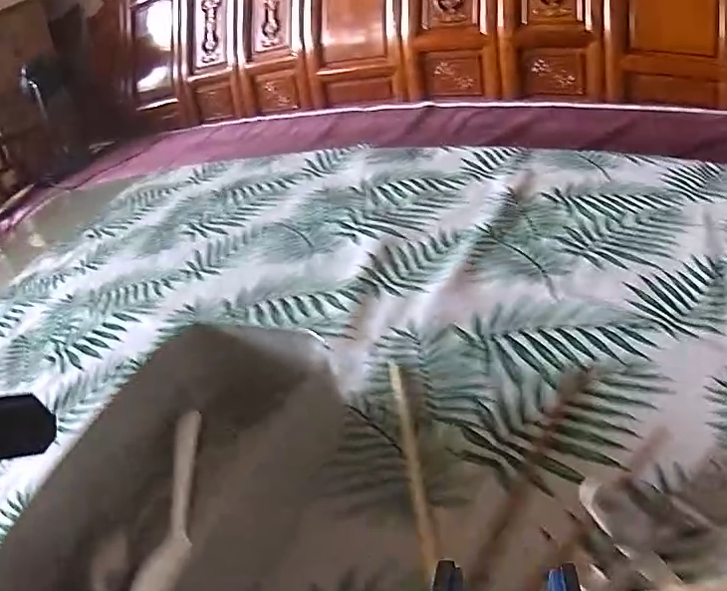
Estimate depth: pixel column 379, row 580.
Approx. 248 mm.
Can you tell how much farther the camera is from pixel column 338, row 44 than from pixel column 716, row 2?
Approx. 451 mm.
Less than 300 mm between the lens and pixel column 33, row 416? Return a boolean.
True
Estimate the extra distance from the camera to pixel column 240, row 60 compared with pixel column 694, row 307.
Approx. 1203 mm.
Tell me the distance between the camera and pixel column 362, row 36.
Approx. 1367 mm.
